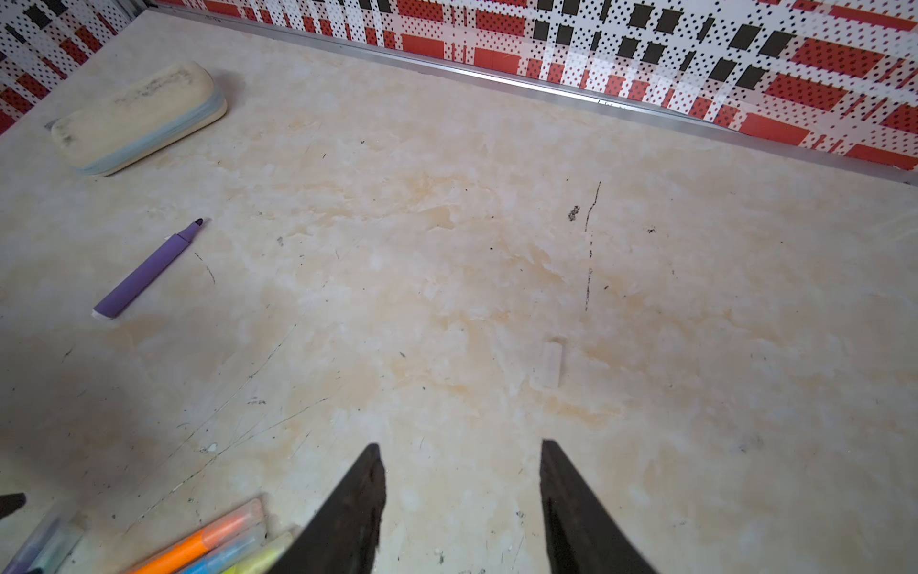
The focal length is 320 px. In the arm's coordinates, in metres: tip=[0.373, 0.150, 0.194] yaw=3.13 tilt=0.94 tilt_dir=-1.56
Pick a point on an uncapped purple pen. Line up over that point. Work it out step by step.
Uncapped purple pen: pixel (149, 270)
Spot straight below the gripper: (468, 461)
Error right in the picture: about -0.321 m
Error up in the picture: about 0.154 m
Picture right, in the arm's axes = (cos(yaw), sin(yaw)) = (cos(3.13), sin(3.13)) = (-1.000, 0.012)
Picture up, in the arm's axes = (-sin(yaw), cos(yaw)) = (-0.012, -1.000)
Move = error right * picture right + error up * picture up = -0.321 * (-1.000, 0.012) + 0.154 * (-0.012, -1.000) = (0.319, -0.158) m
Target = tip + move = (0.373, 0.150) + (0.319, -0.158) = (0.692, -0.008) m
Distance to move = sqrt(0.319^2 + (-0.158)^2) = 0.356 m
Lined up to begin with (within 0.02 m)? 0.356 >= 0.02, so no
